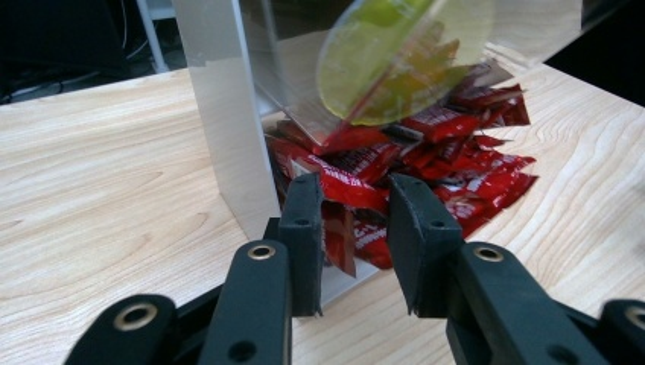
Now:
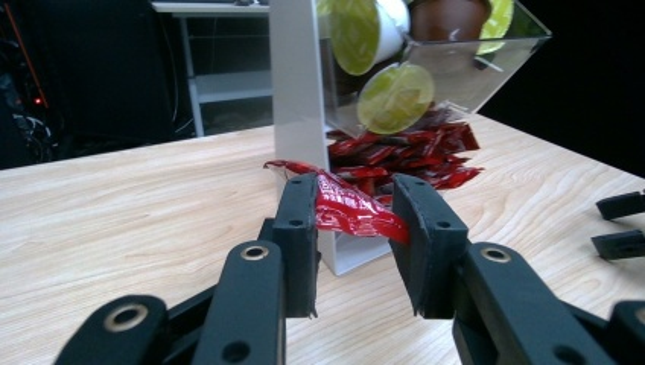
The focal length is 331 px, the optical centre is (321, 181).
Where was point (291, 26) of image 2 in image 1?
out of view
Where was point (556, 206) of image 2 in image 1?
[596, 178]
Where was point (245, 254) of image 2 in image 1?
on the gripper
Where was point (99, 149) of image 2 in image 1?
[39, 80]
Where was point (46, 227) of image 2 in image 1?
out of view
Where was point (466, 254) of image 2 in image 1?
on the gripper
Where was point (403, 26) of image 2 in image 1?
out of view
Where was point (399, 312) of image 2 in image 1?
out of view
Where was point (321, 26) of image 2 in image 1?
out of view
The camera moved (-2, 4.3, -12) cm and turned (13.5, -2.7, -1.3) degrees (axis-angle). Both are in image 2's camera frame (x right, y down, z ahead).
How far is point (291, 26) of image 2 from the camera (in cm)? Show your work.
In image 1: out of view, so can't triangulate
Estimated depth: about 25.1 cm
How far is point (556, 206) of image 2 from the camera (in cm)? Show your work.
In image 1: (596, 178)
Lens distortion: small
Corrected for the turn = (596, 178) rotated by (-13.5, 2.7, 1.3) degrees = (631, 266)
Shift in x = 631 - 556 = 75 px
Pixels from centre = 631 - 321 = 310 px
Depth = (focal length * move right - pixels from centre * move ahead) / shift = (331 * (-2) - 310 * (-12)) / 75 = (-662 - (-3720)) / 75 = 3058 / 75 = 40.8 cm
